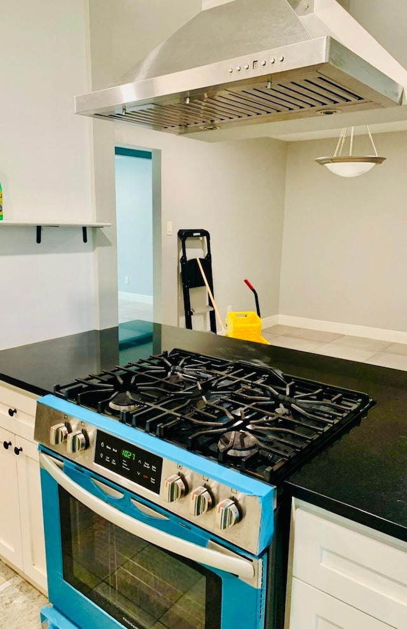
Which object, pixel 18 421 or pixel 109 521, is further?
pixel 18 421

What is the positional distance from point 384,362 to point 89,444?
4345mm

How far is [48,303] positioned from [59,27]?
139cm

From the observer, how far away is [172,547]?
1081 mm

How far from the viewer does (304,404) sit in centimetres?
129

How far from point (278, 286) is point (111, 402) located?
216 inches

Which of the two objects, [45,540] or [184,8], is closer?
[45,540]

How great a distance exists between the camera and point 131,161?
737 centimetres

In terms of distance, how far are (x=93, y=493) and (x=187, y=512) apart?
387 millimetres

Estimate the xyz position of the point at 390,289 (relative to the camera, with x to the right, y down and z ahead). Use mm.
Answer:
(2319, -315, 5723)

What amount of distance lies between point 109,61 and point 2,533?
7.75 feet

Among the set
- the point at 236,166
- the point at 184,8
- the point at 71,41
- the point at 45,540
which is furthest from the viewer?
the point at 236,166

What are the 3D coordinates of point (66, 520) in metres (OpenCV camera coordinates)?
(-0.43, 0.64, 1.44)

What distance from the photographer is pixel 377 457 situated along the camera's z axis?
1.07 metres

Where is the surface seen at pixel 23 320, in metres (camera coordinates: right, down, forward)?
(-0.93, 0.03, 2.39)

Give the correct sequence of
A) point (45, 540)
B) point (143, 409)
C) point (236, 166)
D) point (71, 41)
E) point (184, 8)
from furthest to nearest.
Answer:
point (236, 166), point (184, 8), point (71, 41), point (45, 540), point (143, 409)

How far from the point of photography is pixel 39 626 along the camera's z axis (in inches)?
66.2

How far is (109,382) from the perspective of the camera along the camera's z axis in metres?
1.50

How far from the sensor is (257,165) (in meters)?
5.74

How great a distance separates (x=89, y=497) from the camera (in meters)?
1.28

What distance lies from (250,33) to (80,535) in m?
1.48

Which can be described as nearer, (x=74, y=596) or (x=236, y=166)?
(x=74, y=596)

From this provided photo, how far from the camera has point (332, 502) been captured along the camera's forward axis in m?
0.90
